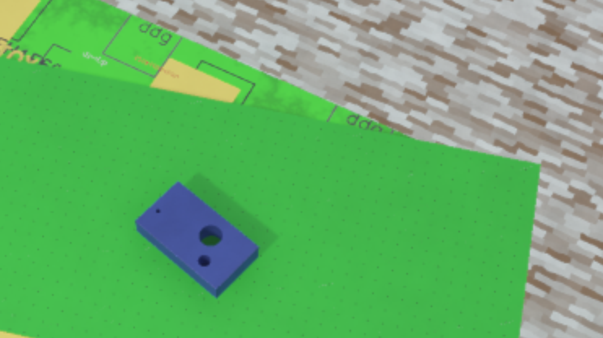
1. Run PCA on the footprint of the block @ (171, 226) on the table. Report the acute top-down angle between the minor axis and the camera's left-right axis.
roughly 54 deg
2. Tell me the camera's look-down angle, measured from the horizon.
roughly 60 deg
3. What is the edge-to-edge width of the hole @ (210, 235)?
roughly 2.1 cm
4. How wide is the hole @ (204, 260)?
roughly 1.1 cm
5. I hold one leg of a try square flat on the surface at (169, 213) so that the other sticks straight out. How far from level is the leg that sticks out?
roughly 89 deg
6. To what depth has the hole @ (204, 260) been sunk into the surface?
roughly 1.6 cm
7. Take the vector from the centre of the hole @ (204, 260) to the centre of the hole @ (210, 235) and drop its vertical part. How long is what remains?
roughly 2.5 cm
